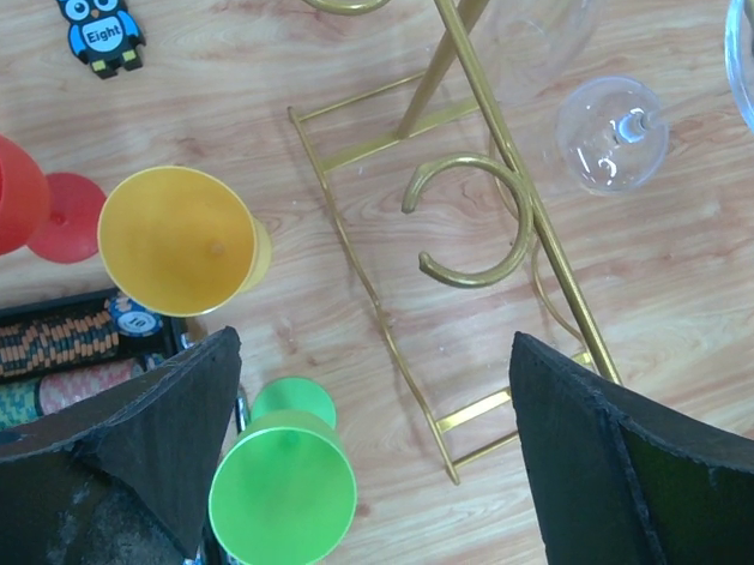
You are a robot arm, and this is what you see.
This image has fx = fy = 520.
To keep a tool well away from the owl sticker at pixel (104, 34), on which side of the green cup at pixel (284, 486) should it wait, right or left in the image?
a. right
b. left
a

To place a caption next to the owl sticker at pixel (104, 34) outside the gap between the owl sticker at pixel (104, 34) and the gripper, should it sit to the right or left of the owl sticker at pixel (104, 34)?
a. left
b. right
a

